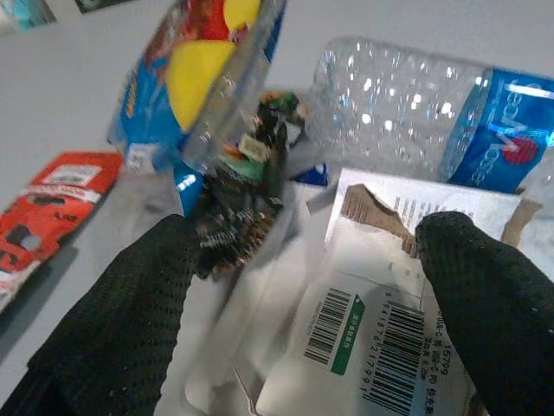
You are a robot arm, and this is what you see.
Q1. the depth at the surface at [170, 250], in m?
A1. Depth: 0.081 m.

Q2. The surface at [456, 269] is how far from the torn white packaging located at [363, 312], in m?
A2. 0.044 m or so.

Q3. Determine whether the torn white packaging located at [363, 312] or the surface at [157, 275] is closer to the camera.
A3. The nearer one is the surface at [157, 275].

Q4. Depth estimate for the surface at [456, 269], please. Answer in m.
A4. Around 0.081 m.

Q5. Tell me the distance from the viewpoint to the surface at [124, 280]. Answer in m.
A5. It's 0.068 m away.

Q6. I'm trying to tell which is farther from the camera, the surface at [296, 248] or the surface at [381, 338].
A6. It's the surface at [296, 248].

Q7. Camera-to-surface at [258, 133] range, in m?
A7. 0.154 m or so.

